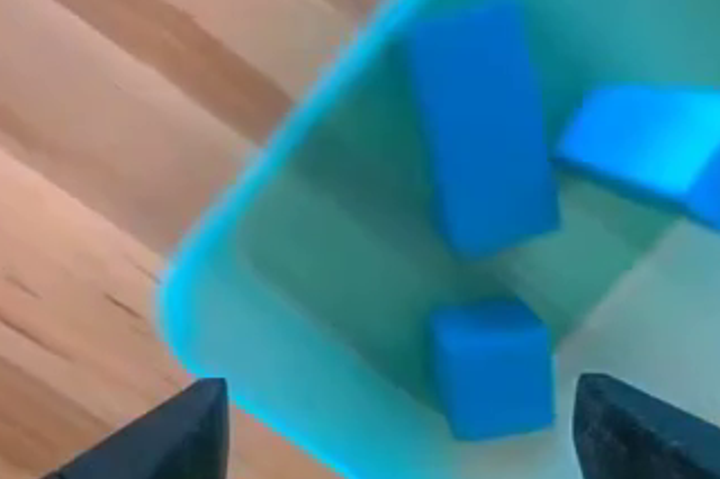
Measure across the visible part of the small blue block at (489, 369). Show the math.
Actual span ≈ 3.3 cm
Edges: (437, 378), (550, 359)
Apparent span = √((550 - 437)² + (378 - 359)²) = 115 px
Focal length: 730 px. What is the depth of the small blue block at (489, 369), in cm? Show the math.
Distance = focal length × actual span / apparent span = 730 × 3.3 / 115 = 20.9 cm
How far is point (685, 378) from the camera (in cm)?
25.0
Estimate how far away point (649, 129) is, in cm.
17.4
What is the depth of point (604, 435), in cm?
9.5
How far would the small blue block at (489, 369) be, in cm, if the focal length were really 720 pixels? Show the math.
Distance = focal length × actual span / apparent span = 720 × 3.3 / 115 = 20.7 cm
